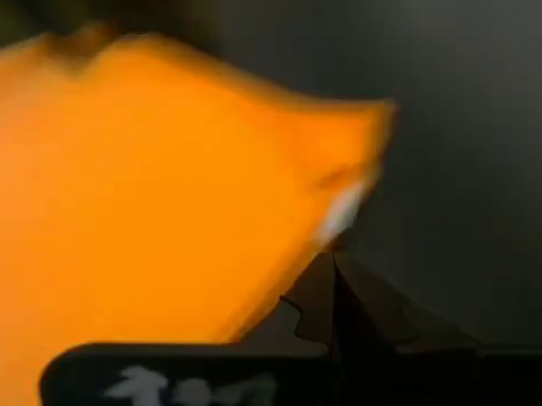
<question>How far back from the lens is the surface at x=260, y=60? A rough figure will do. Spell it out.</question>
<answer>two hundred seven millimetres</answer>
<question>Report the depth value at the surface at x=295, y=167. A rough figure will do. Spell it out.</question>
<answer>one hundred fifty-eight millimetres</answer>
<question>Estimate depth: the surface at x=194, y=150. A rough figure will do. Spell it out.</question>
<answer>one hundred sixty-eight millimetres</answer>
